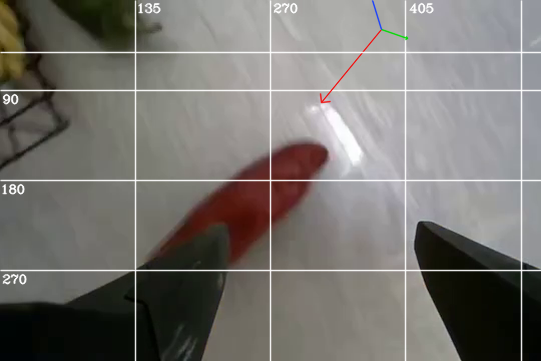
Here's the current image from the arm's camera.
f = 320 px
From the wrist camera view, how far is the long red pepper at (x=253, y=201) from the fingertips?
About 81 mm.
